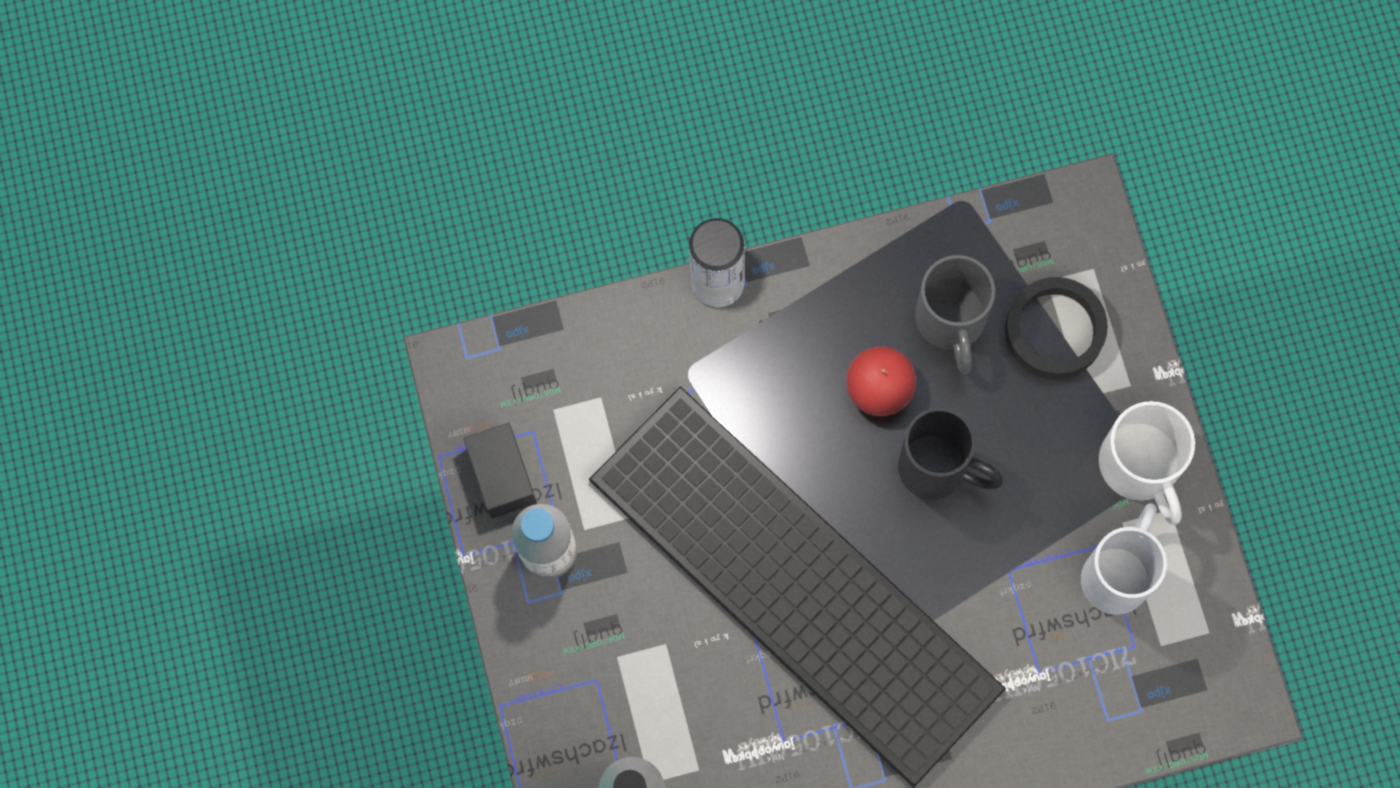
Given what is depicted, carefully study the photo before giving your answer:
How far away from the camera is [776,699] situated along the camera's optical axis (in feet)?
7.803

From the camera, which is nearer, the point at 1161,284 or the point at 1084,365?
the point at 1084,365

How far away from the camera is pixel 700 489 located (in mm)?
2412

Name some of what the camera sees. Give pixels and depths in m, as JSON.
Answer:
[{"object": "mug", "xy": [955, 305], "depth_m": 2.466}]

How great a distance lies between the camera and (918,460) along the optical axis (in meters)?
2.428

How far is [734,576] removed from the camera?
94.25 inches

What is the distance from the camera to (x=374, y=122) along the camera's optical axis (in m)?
3.509

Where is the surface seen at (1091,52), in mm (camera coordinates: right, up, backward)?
(557, 486, -3515)

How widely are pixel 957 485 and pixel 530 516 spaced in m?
0.424

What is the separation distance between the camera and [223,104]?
3.519 metres

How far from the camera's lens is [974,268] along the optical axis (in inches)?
94.60

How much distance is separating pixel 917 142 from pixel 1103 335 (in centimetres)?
109.7

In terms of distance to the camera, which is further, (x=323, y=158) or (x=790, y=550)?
(x=323, y=158)

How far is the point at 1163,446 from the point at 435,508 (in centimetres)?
125.3

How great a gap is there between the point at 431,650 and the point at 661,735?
1.006 metres

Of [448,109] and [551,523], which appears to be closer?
[551,523]

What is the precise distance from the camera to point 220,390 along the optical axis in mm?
3417

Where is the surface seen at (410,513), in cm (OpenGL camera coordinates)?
(-39.5, -16.3, -337.0)
